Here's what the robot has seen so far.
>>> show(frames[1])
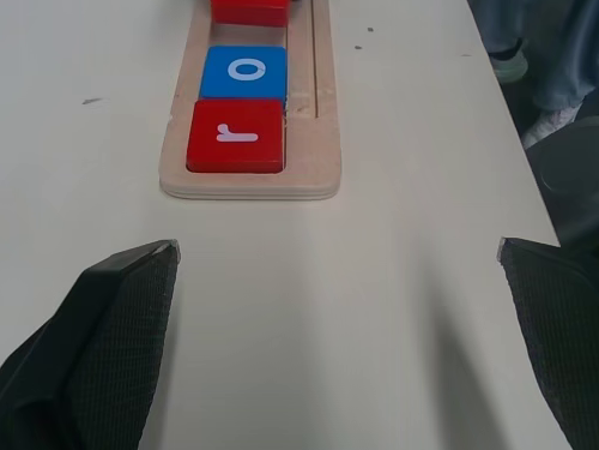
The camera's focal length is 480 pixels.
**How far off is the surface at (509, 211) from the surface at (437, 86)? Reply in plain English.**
About 7.3cm apart.

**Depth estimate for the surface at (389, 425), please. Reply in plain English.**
13.4cm or so.

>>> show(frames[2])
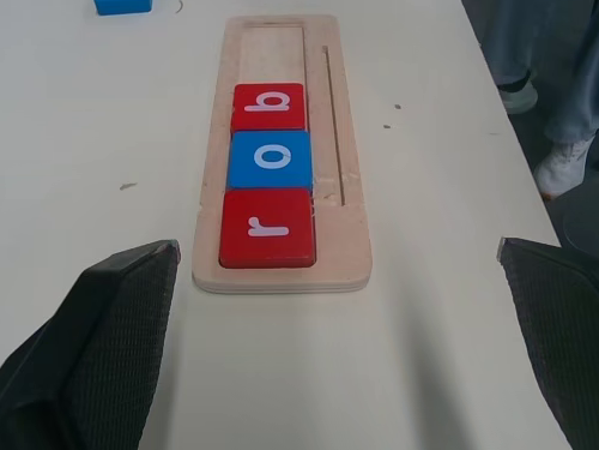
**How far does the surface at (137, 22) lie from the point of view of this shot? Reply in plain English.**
Approximately 29.1cm.

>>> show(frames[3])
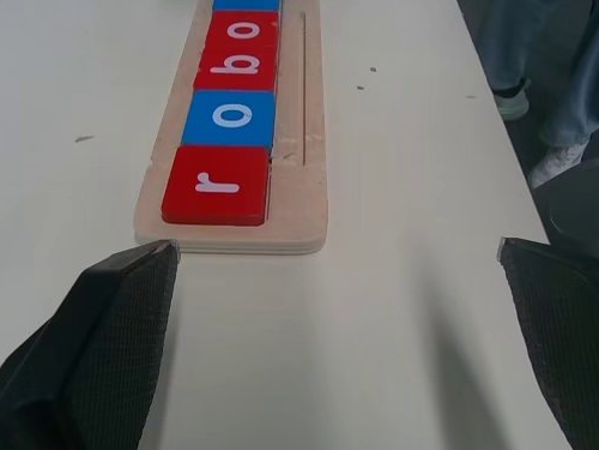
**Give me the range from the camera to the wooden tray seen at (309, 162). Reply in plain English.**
18.9cm from the camera.

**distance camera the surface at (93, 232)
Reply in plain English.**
About 17.3cm.

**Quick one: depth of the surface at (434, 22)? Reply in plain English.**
Approximately 26.8cm.

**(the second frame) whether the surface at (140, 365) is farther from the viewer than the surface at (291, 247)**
Nope.

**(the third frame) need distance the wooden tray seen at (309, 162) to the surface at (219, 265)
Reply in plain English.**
My estimate is 5.5cm.

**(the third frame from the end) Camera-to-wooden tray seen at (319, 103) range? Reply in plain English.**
Roughly 20.0cm.

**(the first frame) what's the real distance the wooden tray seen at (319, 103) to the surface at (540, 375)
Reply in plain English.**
My estimate is 14.2cm.

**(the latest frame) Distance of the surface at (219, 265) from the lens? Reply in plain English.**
16.4cm from the camera.

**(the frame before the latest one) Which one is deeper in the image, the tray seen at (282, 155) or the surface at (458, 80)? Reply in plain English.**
Farther: the surface at (458, 80)

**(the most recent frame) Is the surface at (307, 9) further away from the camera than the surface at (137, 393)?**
Yep.

